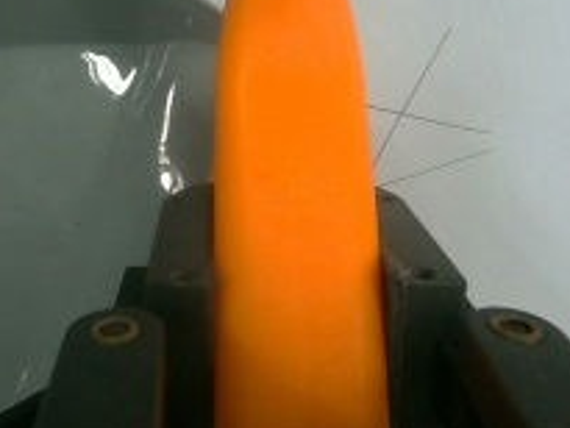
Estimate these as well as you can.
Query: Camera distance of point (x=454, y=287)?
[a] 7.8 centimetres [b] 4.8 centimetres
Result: a
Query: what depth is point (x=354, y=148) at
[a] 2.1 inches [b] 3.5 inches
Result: b
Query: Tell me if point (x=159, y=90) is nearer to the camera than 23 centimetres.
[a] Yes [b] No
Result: a
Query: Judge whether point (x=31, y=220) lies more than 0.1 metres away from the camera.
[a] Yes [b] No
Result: a
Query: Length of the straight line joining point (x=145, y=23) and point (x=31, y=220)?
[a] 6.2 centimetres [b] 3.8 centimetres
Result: a
